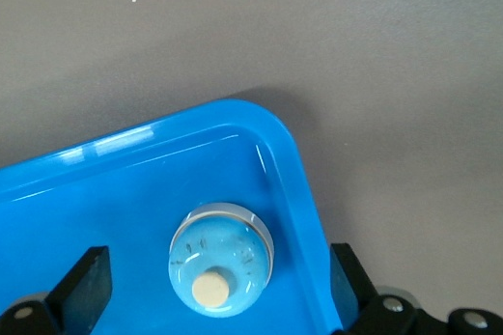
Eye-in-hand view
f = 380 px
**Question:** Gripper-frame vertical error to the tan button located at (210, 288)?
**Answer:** 1.4 in down

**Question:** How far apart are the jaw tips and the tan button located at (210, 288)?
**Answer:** 1.9 in

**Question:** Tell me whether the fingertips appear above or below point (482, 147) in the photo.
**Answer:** below

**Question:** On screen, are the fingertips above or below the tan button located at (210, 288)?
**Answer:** above

